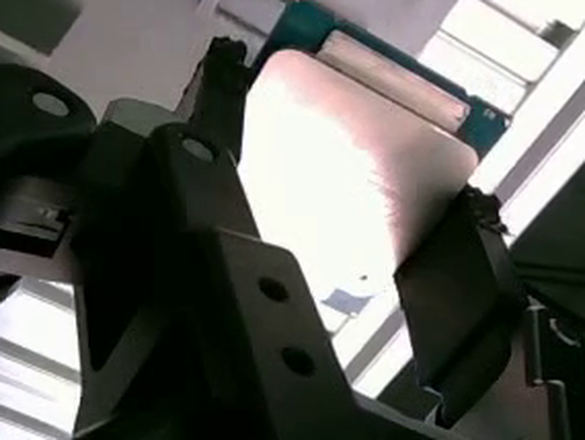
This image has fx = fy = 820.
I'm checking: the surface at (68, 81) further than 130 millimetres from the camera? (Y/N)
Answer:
Y
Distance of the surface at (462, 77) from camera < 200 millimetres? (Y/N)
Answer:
N
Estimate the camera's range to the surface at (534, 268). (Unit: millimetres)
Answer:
Roughly 1351 millimetres from the viewpoint.
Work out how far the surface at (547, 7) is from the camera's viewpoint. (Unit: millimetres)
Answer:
Roughly 280 millimetres.
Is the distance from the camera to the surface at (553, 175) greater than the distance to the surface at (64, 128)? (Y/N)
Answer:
Y
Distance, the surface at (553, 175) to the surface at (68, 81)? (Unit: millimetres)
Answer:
They're about 185 millimetres apart.
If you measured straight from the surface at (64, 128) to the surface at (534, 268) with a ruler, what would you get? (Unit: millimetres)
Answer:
Roughly 1323 millimetres in a straight line.
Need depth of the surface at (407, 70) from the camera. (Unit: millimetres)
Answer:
Looks like 137 millimetres.
